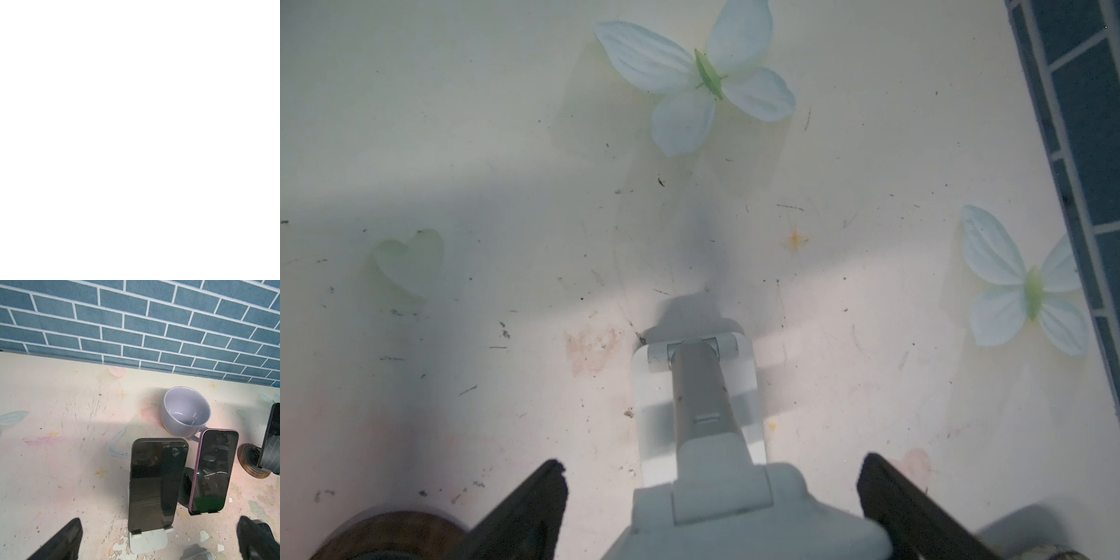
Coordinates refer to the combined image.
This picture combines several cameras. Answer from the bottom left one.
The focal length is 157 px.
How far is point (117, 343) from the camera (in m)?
0.487
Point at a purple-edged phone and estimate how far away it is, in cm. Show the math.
Pixel: (213, 471)
Opposite edges: (204, 512), (221, 429)
Apparent size = √((221 - 204)² + (512 - 429)²) = 85 px
Physical size ≈ 14.5 cm
Distance from the camera = focal length × physical size / apparent size = 157 × 14.5 / 85 = 26.8 cm
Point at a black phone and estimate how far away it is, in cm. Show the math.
Pixel: (156, 486)
Opposite edges: (129, 485), (179, 489)
Apparent size = √((179 - 129)² + (489 - 485)²) = 50 px
Physical size ≈ 7.1 cm
Distance from the camera = focal length × physical size / apparent size = 157 × 7.1 / 50 = 22.3 cm
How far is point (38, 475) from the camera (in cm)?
29.6
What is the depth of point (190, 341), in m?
0.507
